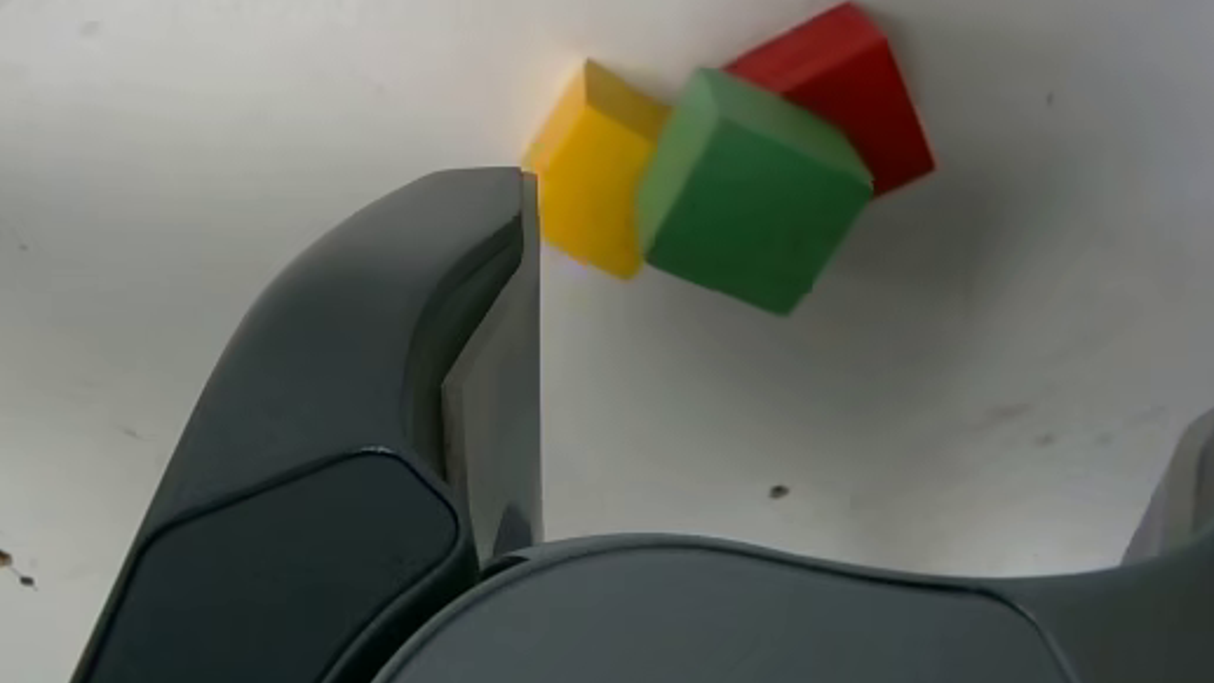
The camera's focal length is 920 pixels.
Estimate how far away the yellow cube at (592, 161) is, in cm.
26.7
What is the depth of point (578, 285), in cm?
30.6
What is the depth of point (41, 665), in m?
0.434
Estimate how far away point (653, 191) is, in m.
0.234
